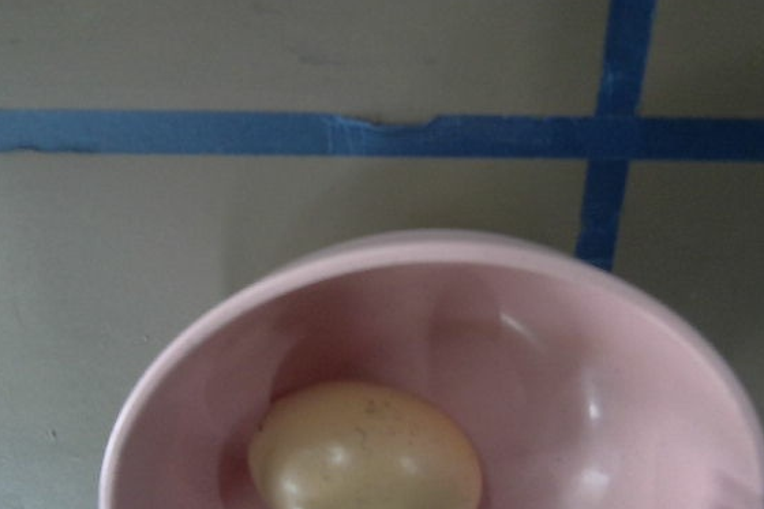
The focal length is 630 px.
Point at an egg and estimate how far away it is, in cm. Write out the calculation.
Pixel: (359, 464)
Edges: (255, 433), (476, 507)
Apparent size = sqrt((476 - 255)**2 + (507 - 433)**2) = 233 px
Actual size ~ 5.8 cm
Depth = focal length * actual size / apparent size = 630 * 5.8 / 233 = 15.7 cm
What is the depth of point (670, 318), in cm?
10.7
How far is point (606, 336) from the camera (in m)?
0.132
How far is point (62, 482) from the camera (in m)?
0.191
